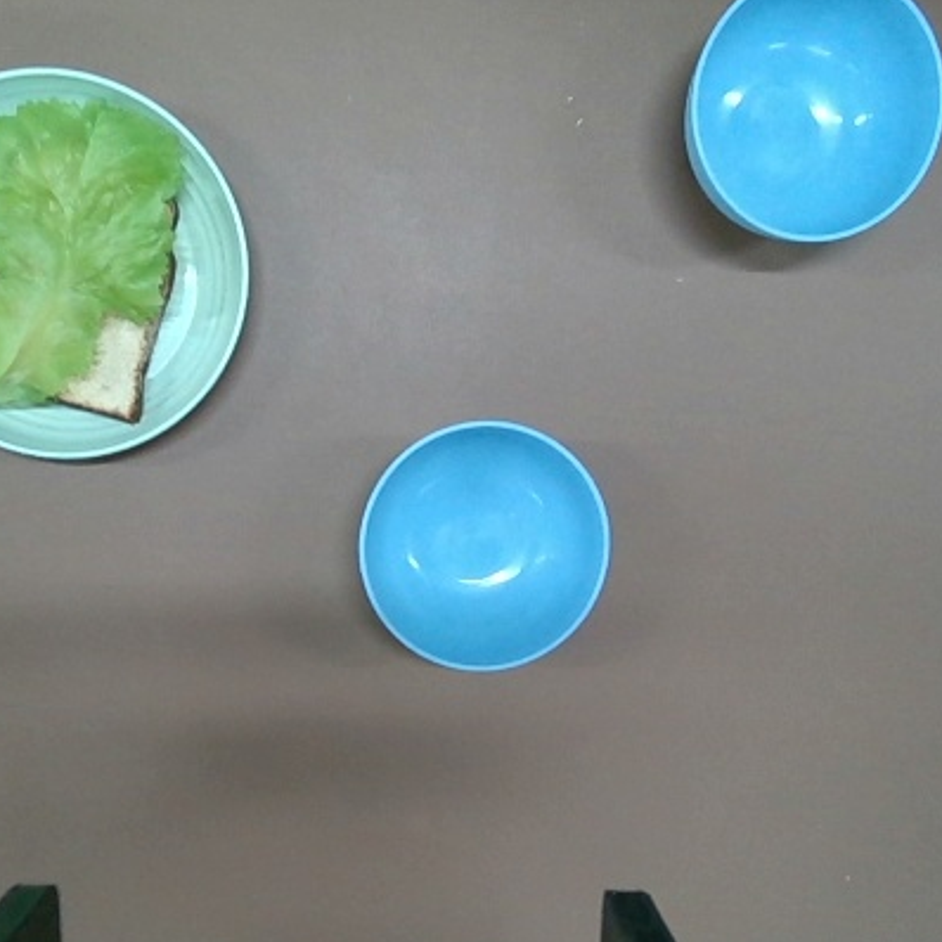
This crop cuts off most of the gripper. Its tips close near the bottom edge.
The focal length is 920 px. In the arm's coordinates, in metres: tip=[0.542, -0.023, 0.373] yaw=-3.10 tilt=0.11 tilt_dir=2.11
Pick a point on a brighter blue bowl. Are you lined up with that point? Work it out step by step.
Brighter blue bowl: at (484, 531)
Going straight down, the gripper lands at: (341, 550)
Error right in the image ~ 0.083 m
Error up in the image ~ 0.012 m
Image right, in the arm's axes = (cos(yaw), sin(yaw)) = (cos(-3.10), sin(-3.10)) = (-0.999, -0.042)
Image up, in the arm's axes = (-sin(yaw), cos(yaw)) = (0.042, -0.999)
Move = error right * image right + error up * image up = 0.083 * (-0.999, -0.042) + 0.012 * (0.042, -0.999) = (-0.082, -0.015) m
Target = tip + move = (0.542, -0.023) + (-0.082, -0.015) = (0.460, -0.038) m
Length of the move = sqrt((-0.082)**2 + (-0.015)**2) = 0.083 m
Lined up (within 0.02 m)? 0.083 >= 0.02, so no
